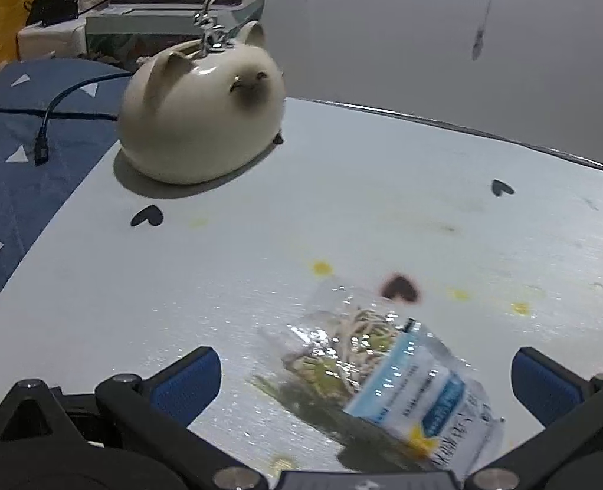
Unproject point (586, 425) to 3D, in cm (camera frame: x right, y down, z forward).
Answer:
(5.3, 3.5, 6.6)

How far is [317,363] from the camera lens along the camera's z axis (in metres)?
0.24

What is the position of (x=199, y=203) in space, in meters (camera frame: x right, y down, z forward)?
(-0.091, -0.037, 0.382)

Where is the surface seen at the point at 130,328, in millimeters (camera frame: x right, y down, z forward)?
(-121, 57, 288)

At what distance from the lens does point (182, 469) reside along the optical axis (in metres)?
0.07

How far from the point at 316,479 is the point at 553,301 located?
33.8 cm

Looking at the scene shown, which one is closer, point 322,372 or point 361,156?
point 322,372

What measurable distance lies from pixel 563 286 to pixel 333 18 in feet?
3.03

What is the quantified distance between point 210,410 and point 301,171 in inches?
9.82

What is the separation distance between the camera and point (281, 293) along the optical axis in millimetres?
318

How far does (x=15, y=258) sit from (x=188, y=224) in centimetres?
32.1

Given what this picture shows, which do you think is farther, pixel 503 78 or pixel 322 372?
pixel 503 78

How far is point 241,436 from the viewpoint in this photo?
241 millimetres

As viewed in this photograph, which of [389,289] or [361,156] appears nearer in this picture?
[389,289]

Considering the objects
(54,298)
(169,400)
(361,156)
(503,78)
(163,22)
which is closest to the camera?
(169,400)

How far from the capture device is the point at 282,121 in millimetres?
490

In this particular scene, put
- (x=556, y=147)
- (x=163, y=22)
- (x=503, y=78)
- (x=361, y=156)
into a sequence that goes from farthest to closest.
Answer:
(x=556, y=147) > (x=503, y=78) > (x=163, y=22) > (x=361, y=156)

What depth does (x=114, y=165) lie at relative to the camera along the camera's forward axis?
0.41 meters

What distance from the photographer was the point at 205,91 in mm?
349

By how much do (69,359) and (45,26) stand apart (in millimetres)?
925

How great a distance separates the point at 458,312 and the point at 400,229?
3.75 inches

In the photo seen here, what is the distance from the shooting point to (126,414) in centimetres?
8.1

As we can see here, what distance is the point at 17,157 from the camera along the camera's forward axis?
1.917 feet
